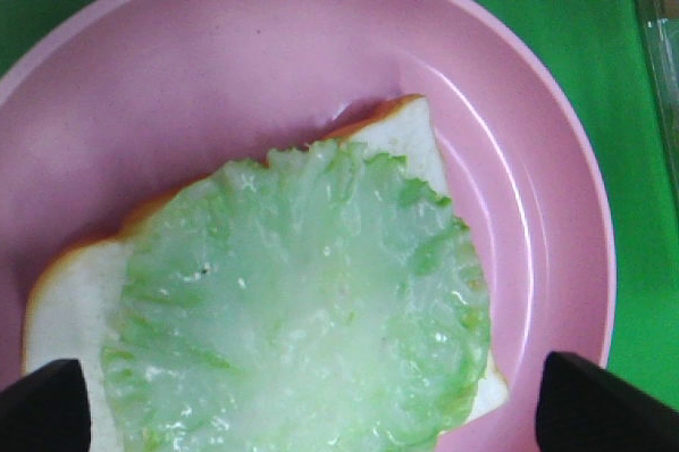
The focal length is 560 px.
Would tapping the bread slice at pixel (x=74, y=295) from the left move it closer to the middle of the image?
=> Yes.
If the image were rotated a full 360 degrees, which side would the plate at pixel (x=140, y=95) be on, right or left?
=> Left.
To come at the bread slice at pixel (x=74, y=295) from its side facing the gripper, should you approach it from its left or right, in the camera's view?
=> Right.
